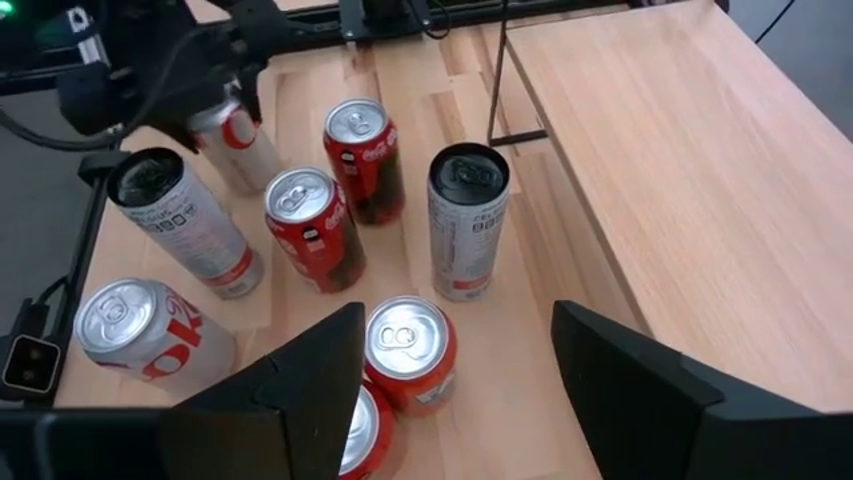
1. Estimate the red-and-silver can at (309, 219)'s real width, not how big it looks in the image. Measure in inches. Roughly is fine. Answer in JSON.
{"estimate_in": 2}
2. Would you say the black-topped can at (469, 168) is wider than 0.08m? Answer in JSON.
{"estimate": false}
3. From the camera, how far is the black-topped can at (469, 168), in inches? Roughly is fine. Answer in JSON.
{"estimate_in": 12}
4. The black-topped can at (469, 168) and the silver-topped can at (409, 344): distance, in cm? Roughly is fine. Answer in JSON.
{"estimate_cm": 12}
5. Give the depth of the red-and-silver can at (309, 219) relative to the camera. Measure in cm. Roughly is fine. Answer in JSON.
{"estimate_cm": 32}
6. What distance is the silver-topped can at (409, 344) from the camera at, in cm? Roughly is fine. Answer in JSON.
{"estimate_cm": 27}
